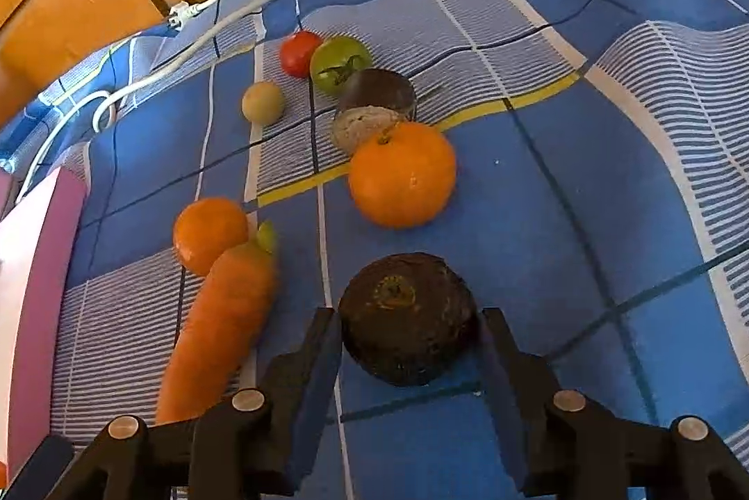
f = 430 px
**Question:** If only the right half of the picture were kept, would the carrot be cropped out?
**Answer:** yes

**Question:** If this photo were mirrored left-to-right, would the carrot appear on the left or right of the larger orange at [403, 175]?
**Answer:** right

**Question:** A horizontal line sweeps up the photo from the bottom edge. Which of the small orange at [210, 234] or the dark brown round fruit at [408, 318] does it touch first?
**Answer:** the dark brown round fruit

